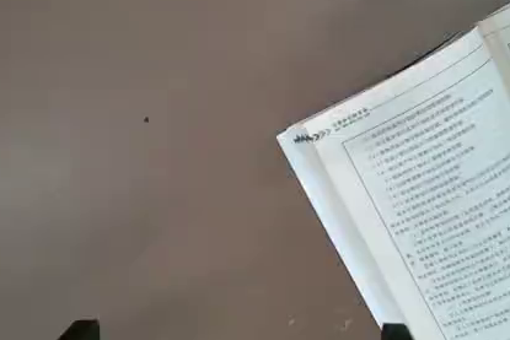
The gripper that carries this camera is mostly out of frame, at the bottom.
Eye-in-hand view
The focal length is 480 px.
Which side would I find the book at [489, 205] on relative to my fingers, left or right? Right.
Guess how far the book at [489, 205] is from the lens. Approximately 0.330 meters.
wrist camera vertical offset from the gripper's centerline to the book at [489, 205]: Up 0.007 meters.
